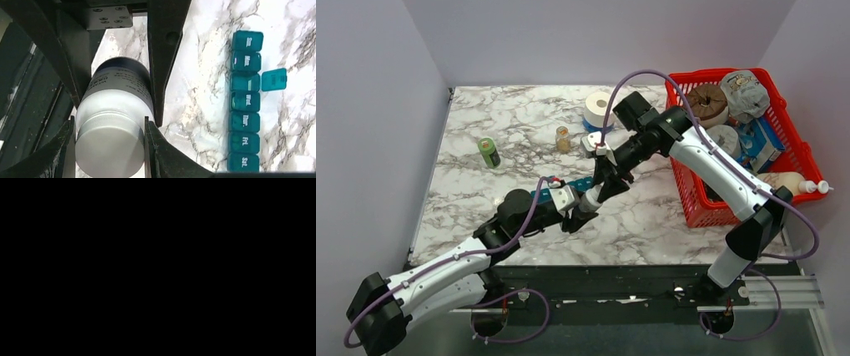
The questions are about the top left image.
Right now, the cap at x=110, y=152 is 1.6 cm from the gripper tips.
